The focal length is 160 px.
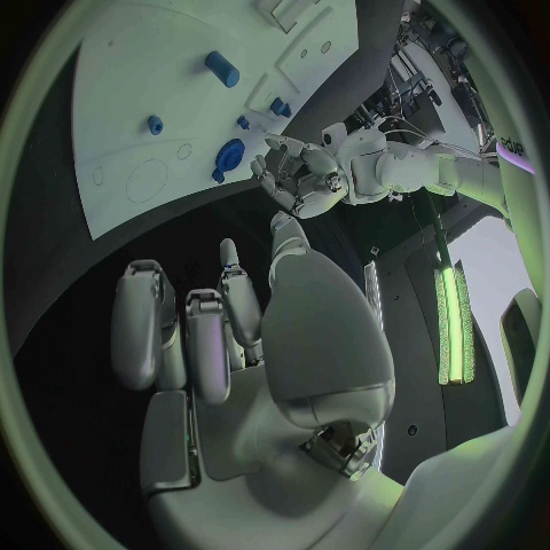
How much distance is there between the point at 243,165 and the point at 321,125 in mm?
337

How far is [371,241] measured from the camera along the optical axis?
2.74 m

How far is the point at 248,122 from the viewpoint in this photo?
20.4cm

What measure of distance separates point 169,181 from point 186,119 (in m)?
0.09

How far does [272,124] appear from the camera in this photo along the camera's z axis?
0.27 metres

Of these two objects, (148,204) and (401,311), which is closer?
(148,204)

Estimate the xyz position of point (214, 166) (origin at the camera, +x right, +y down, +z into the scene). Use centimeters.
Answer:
(-10.8, -16.6, 25.9)

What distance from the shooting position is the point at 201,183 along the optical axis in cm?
26.8

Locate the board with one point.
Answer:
(127, 104)

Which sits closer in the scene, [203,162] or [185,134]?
[185,134]

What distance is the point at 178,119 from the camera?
0.418 ft

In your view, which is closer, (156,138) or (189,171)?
(156,138)

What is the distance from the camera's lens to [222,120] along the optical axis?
18.0cm

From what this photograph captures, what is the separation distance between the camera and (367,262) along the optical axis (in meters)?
3.03

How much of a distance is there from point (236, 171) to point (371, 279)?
3.26m

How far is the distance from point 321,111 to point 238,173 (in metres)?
0.30

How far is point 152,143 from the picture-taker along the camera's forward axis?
125mm

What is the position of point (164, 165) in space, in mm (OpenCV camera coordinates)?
(-149, -122, 166)
